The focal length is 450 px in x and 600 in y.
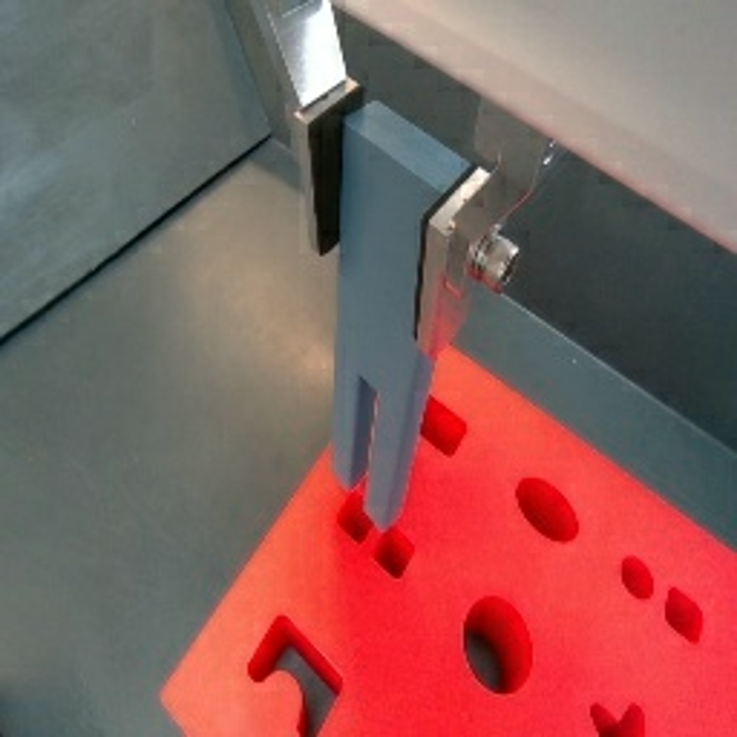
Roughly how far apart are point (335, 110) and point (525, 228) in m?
0.298

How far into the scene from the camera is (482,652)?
0.859 feet

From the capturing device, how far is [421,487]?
0.863 feet

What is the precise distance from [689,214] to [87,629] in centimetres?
31.7

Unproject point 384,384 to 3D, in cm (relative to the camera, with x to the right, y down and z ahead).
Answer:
(0.9, 0.5, 16.9)

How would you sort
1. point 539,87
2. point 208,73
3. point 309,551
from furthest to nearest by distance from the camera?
1. point 208,73
2. point 309,551
3. point 539,87

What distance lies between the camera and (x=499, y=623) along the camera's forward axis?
24.8 centimetres

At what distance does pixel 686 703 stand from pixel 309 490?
0.205 metres

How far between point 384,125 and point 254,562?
18.0 cm

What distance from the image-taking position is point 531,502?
281 millimetres

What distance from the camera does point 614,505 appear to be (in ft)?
0.868

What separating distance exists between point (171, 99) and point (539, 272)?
375 millimetres

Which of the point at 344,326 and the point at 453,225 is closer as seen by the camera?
the point at 453,225

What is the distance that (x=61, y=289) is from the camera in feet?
1.245

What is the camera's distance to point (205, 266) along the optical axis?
408 millimetres

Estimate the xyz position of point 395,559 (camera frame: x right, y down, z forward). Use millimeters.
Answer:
(21, 84, 263)

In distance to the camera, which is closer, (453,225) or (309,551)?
(453,225)

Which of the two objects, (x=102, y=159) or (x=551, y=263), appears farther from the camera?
(x=102, y=159)

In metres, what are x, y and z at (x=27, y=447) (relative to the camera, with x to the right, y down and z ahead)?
(-0.236, 0.042, 0.315)

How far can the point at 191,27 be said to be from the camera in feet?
1.494

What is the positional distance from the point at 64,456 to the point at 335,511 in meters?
0.204

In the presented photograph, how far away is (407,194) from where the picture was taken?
0.124 m

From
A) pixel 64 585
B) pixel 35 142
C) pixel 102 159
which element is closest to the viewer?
pixel 64 585
